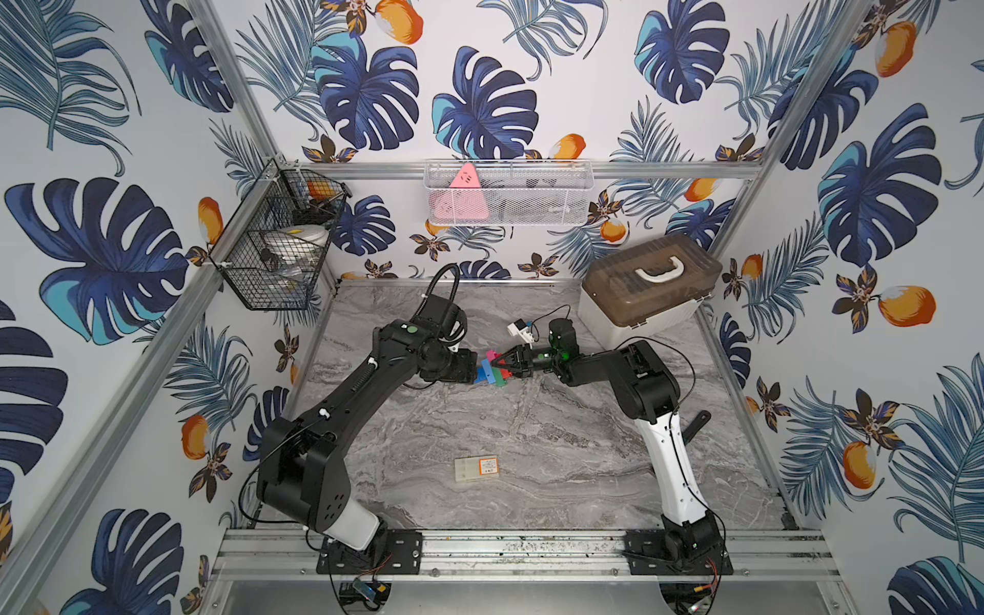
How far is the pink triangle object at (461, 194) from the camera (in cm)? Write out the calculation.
Physical span ≈ 11.5 cm
Opposite edges: (461, 169), (461, 219)
Span in the image = 219 − 169 = 50 px
Focal length ≈ 380 px
Distance = focal length × physical span / span in the image = 380 × 11.5 / 50 = 87.4 cm
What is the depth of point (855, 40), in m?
0.726
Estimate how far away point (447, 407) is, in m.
0.966
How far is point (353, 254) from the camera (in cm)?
120.0
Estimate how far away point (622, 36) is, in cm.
75.3
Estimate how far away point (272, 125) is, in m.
0.874
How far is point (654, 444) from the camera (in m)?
0.660
